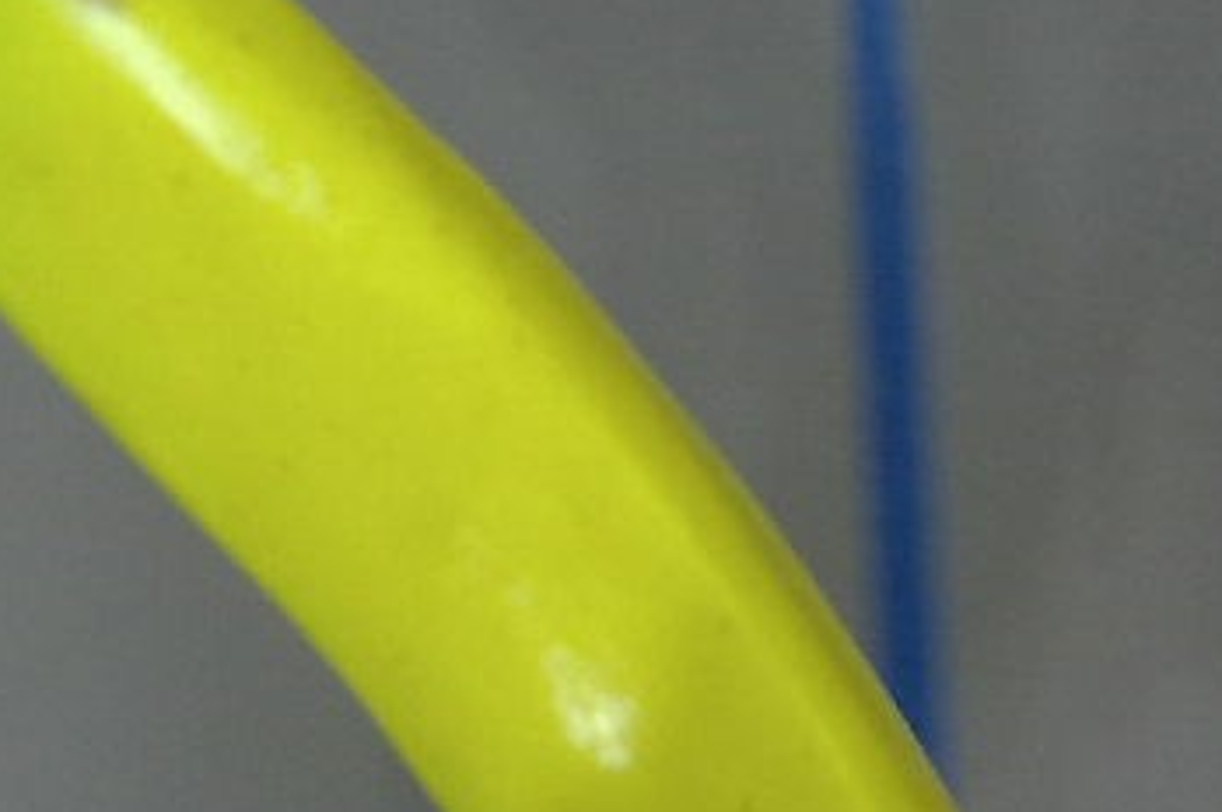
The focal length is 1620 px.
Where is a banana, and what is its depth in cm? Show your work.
Position in the image: (267, 278)
Opposite edges: (286, 608), (622, 345)
Size in the image = √((622 - 286)² + (608 - 345)²) = 427 px
Actual size ≈ 3.4 cm
Distance = focal length × actual size / size in the image = 1620 × 3.4 / 427 = 12.9 cm
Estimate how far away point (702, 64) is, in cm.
25.3
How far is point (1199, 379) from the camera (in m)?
0.226
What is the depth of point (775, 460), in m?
0.249
